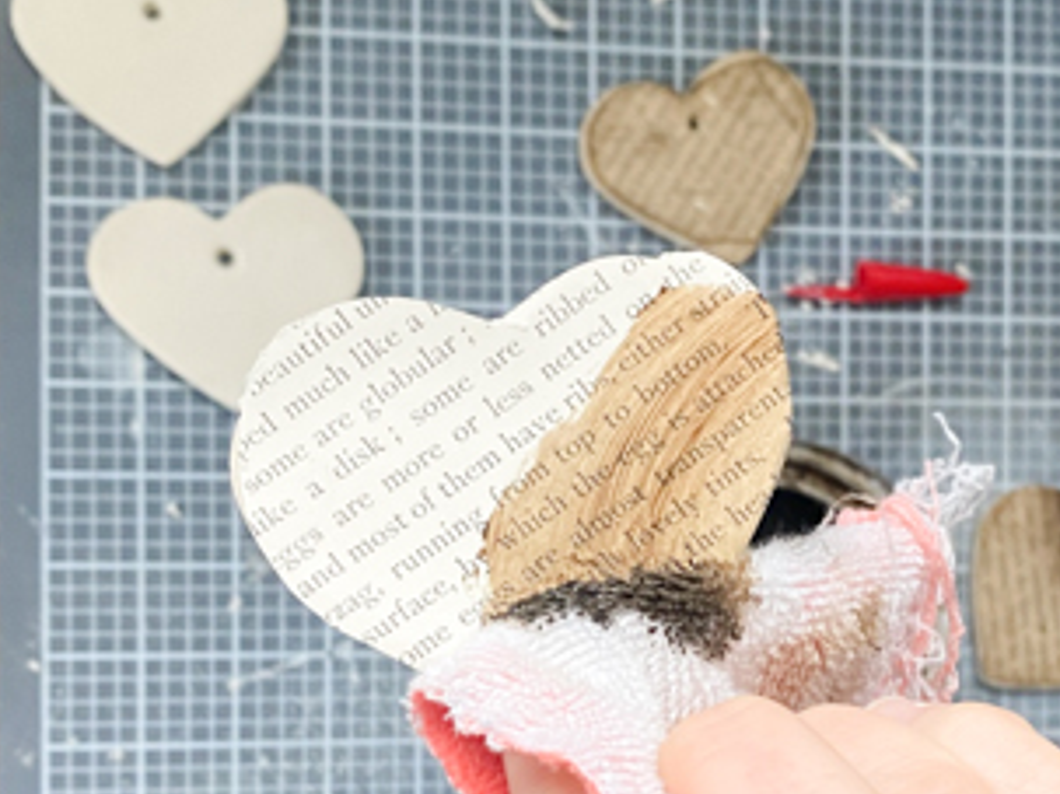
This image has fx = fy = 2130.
Which of pixel 495,267 and the pink fabric scrap is at the greater distance from the camera? pixel 495,267
Looking at this photo, what's the depth of pixel 939,239? (in millimetres) A rough figure will do. Digits only. 503
how much farther is pixel 799,197 compared to the book page heart at 516,449
(in millimetres) A rough figure will do. Digits only. 166
